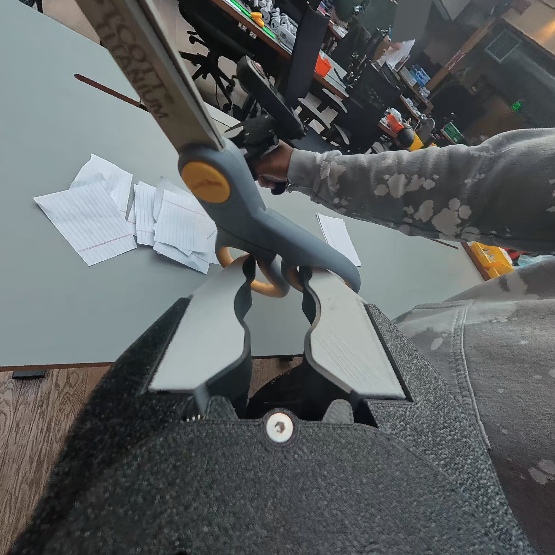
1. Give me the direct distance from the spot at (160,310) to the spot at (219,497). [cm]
Just about 37.7 cm.
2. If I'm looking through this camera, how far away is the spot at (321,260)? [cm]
11.0 cm, roughly.
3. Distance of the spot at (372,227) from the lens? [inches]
Looks like 38.5 in.
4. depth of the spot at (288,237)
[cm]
The depth is 10.4 cm.
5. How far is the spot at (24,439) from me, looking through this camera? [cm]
70.8 cm or so.
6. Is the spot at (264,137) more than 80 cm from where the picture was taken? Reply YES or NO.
NO
